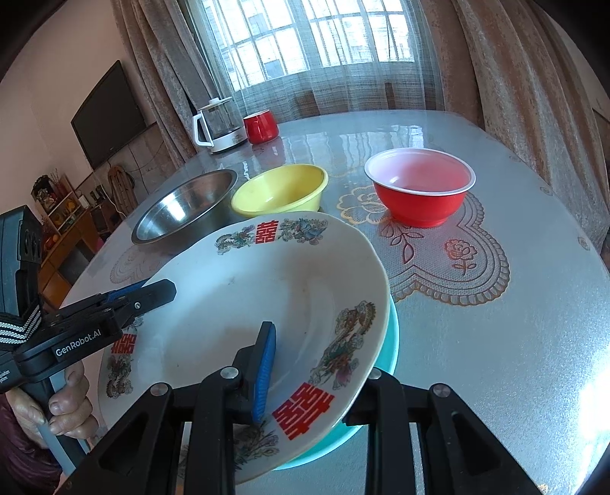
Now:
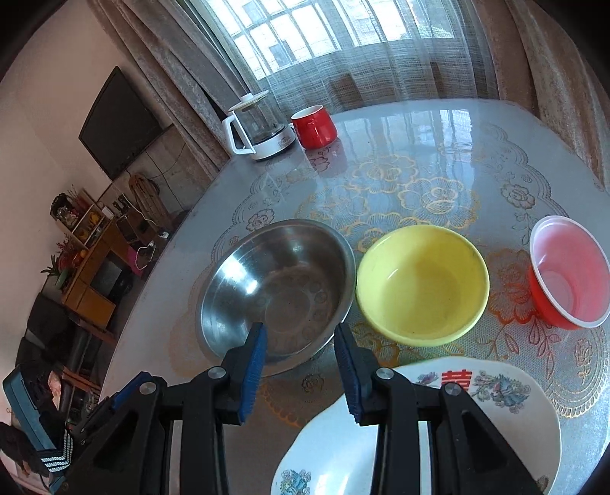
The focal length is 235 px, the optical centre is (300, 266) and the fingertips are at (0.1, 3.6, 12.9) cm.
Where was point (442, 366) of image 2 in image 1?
[259, 221]
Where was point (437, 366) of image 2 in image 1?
[257, 221]
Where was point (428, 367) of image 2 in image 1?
[250, 222]
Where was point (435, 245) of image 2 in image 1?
[301, 178]
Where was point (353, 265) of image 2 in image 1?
[234, 184]
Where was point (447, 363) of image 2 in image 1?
[263, 218]
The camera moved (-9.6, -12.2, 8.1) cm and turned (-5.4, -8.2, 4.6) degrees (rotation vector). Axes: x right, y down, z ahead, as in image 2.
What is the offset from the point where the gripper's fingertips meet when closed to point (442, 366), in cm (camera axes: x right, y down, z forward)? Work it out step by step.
Match in image 1: (259, 221)
Lens distortion: too large to triangulate
Estimated depth ≈ 11.6 cm
Right of the camera ≈ 8.8 cm
Down from the camera ≈ 6.2 cm
From the fingertips = (right, down, depth) − fingertips = (8.8, 6.2, 11.6) − (0.1, 3.6, 12.9) = (8.7, 2.6, -1.3) cm
Between the fingers? no
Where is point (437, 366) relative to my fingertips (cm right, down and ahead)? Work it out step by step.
Match in image 1: (257, 221)
Lens distortion: too large to triangulate
Estimated depth ≈ 11.7 cm
Right of the camera ≈ 8.5 cm
Down from the camera ≈ 6.2 cm
From the fingertips = (right, down, depth) − fingertips = (8.5, 6.2, 11.7) − (0.1, 3.6, 12.9) = (8.4, 2.6, -1.2) cm
Between the fingers? no
